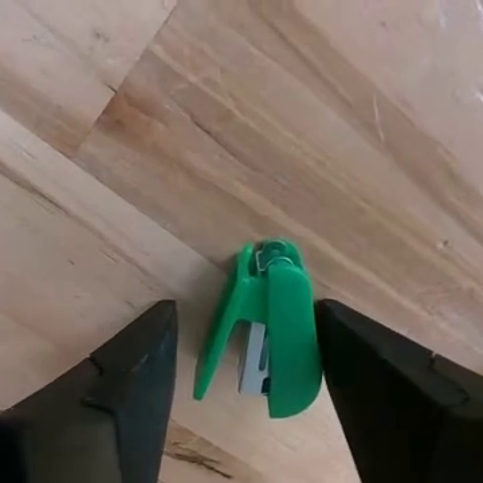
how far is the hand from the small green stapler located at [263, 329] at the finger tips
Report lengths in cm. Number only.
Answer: 1.5
